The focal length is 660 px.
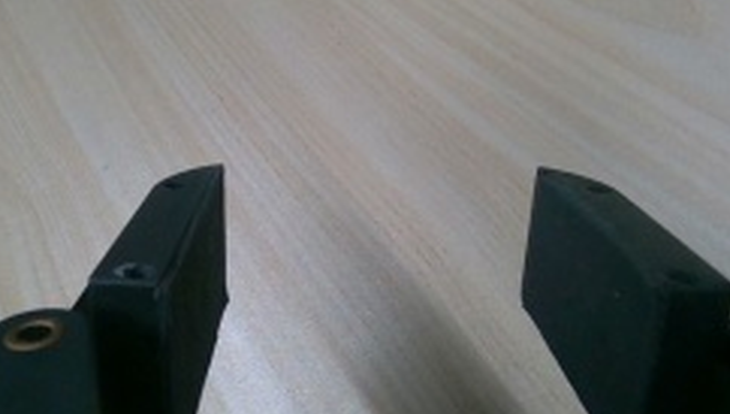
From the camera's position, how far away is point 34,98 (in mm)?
194

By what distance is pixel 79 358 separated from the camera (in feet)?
0.203

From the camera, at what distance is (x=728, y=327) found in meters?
0.070

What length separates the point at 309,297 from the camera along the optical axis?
14.5 cm

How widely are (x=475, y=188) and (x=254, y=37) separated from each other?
0.255 feet

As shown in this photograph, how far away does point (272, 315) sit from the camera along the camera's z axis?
14.5cm

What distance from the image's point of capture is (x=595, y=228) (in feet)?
0.265

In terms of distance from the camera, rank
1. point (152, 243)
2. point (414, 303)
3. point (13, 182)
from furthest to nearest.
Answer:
1. point (13, 182)
2. point (414, 303)
3. point (152, 243)

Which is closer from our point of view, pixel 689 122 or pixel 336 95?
pixel 689 122

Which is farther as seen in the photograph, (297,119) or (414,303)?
(297,119)

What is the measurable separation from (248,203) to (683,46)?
0.340 ft

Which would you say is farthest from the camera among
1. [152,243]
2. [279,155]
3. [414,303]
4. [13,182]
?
[13,182]

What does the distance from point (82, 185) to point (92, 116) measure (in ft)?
0.075

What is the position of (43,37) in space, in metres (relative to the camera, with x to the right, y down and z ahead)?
(-0.105, -0.055, 0.204)

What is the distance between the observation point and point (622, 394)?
7.7 cm

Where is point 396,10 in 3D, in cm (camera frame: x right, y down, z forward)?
(0.8, -5.1, 17.0)

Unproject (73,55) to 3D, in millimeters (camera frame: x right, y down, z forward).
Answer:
(-91, -47, 197)

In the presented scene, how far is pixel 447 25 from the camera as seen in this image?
16.4 centimetres

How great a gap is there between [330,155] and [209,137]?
35 millimetres

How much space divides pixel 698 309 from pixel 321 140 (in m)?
0.105

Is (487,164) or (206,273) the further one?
(487,164)

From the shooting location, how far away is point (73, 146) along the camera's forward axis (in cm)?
18.2

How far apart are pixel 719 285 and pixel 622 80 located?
0.088 metres
